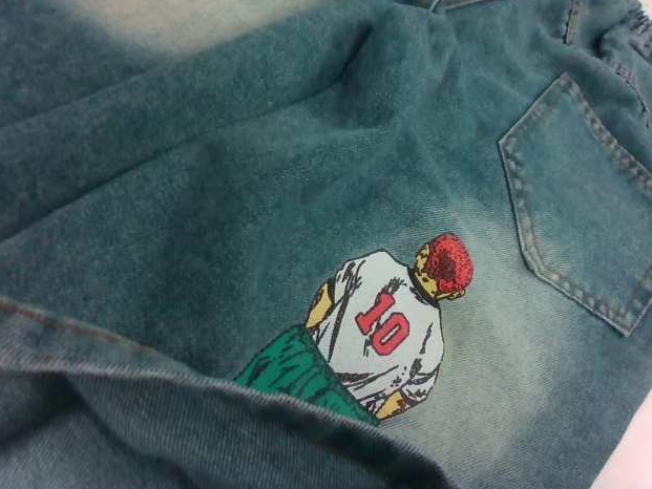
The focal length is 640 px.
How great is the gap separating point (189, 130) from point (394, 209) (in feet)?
0.292

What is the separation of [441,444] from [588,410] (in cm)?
8.4

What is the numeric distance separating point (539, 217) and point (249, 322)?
0.176 meters

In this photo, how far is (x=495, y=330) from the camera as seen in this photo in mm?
276

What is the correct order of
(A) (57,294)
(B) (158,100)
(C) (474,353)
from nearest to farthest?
(A) (57,294)
(B) (158,100)
(C) (474,353)

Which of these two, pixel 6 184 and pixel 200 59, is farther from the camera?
pixel 200 59

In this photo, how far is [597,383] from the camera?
296 mm

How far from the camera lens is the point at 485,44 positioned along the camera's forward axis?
0.355 m

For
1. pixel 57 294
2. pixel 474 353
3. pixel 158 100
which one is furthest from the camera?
pixel 474 353

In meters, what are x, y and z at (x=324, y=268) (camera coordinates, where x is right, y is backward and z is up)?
(0.000, -0.235, -0.009)

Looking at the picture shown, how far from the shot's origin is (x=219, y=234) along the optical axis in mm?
214

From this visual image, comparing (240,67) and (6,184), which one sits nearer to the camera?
(6,184)

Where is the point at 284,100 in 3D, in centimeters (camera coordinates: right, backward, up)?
(-1.7, -25.9, 5.8)

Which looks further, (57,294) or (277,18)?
(277,18)

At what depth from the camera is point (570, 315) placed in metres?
0.307

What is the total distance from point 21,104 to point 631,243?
1.016ft

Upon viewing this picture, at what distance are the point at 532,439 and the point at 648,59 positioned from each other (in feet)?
1.039

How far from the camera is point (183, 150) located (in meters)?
0.221

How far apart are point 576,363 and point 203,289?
183 millimetres

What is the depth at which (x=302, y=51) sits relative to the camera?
26.4 cm

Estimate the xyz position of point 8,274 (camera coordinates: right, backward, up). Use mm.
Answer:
(-88, -177, -8)

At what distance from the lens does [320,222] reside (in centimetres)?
23.9

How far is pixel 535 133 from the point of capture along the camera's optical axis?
0.350 meters
